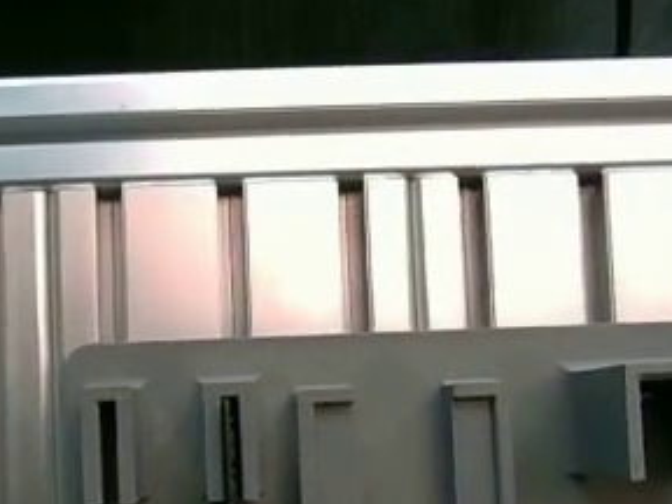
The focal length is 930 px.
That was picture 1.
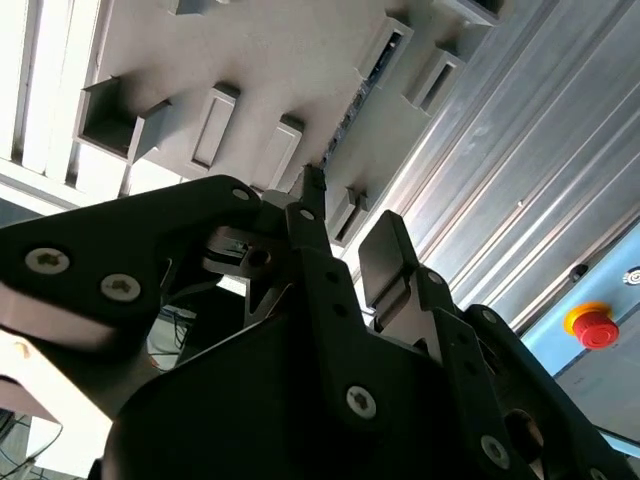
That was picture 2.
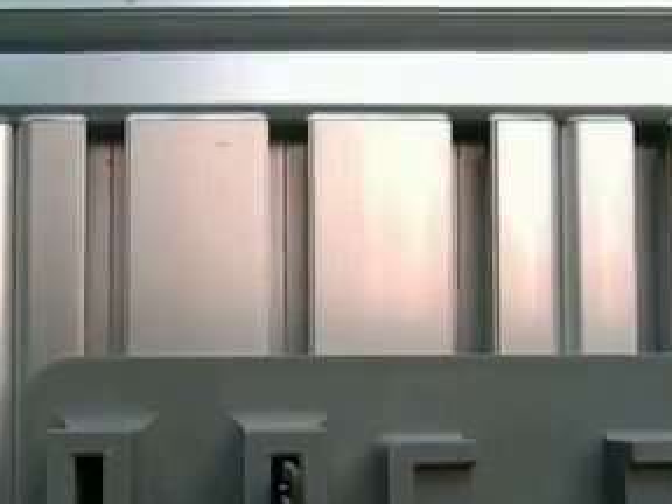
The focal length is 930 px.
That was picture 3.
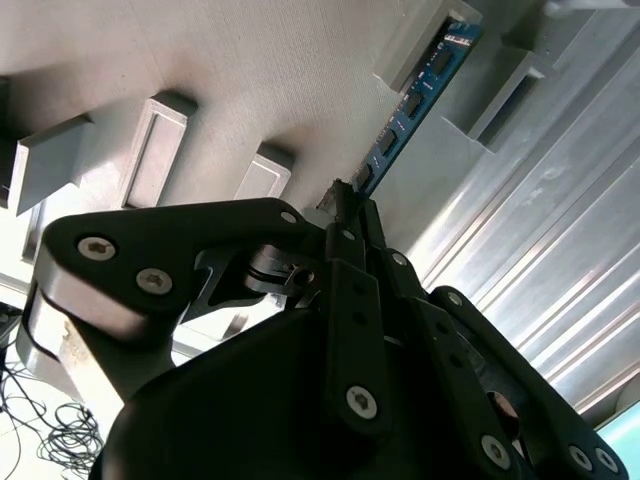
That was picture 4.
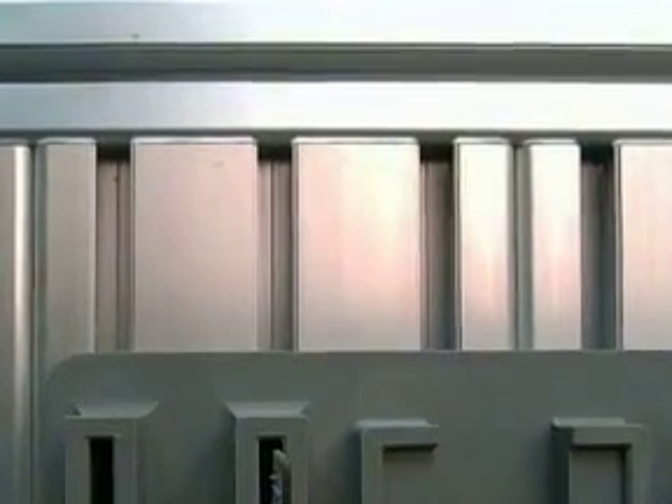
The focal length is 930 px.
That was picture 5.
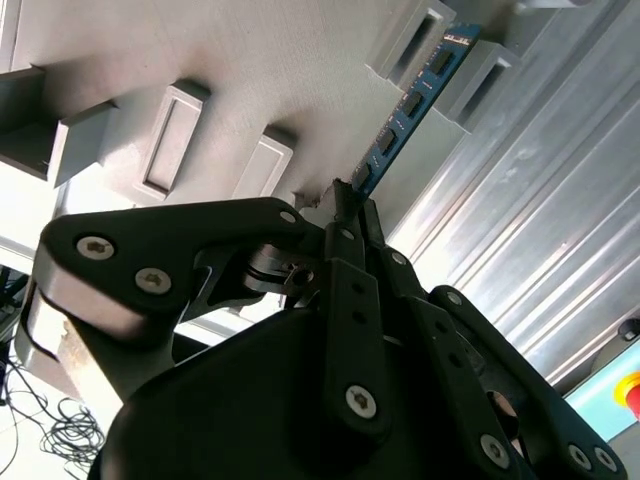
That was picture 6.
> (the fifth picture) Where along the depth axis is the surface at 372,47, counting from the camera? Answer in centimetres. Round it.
Close to 24 centimetres.
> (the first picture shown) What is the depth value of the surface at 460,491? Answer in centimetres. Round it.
28 centimetres, roughly.
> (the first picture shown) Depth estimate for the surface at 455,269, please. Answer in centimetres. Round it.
The depth is 31 centimetres.
